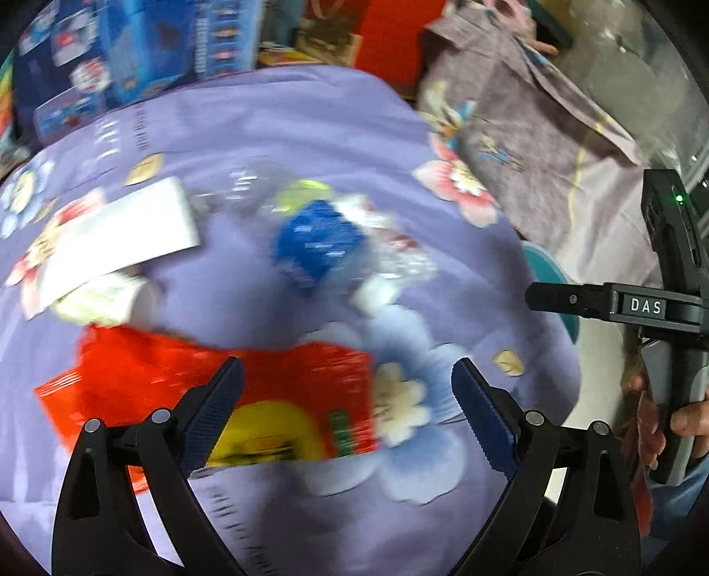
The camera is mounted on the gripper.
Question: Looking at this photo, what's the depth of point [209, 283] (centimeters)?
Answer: 20.1 centimeters

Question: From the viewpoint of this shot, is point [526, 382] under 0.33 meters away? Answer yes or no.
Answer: yes

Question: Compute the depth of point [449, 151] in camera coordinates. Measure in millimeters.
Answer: 346 millimeters

